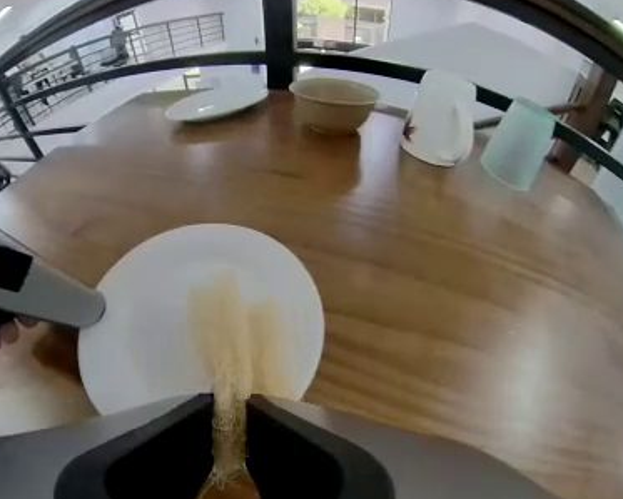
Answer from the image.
- the point at x=451, y=202 distance from viewpoint (inches): 10.1
- d(the point at x=227, y=241, the point at x=5, y=316) (inches): 6.2
- depth difference (the point at x=75, y=65 farther than the point at x=227, y=241) (inches): 86.8
- the point at x=273, y=146 minus the point at x=5, y=316 depth (inches): 8.6
- the point at x=361, y=396 depth value (inches): 5.0
- depth of the point at x=460, y=286 (inches): 7.4
- the point at x=460, y=286 to the point at x=361, y=396 straight line (inches): 4.5
